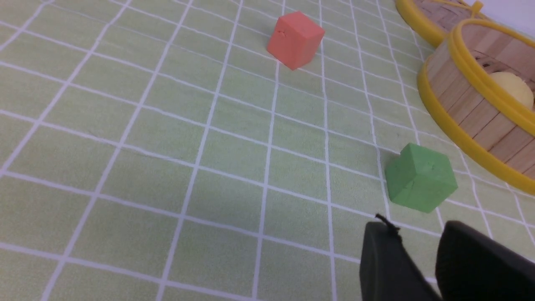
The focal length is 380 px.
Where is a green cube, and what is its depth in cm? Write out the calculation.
Position in the image: (419, 172)
Edges: (386, 167), (455, 190)
Size in the image = √((455 - 386)² + (190 - 167)²) = 73 px
Real size ≈ 5.3 cm
Depth = focal length · real size / size in the image = 380 · 5.3 / 73 = 27.6 cm
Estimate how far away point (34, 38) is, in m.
0.269
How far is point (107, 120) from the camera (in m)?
0.246
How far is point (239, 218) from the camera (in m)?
0.233
